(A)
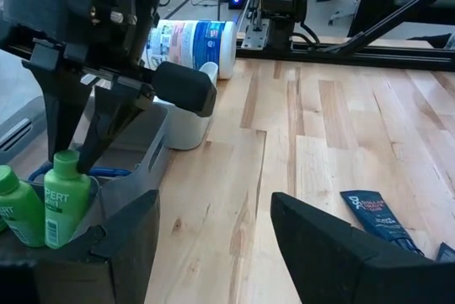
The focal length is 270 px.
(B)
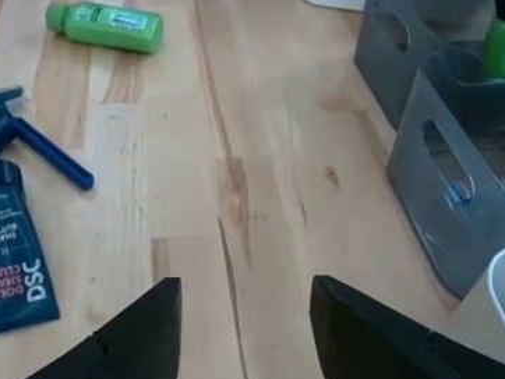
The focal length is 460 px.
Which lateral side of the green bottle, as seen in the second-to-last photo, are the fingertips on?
Right.
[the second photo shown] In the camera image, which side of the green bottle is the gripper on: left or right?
Right.
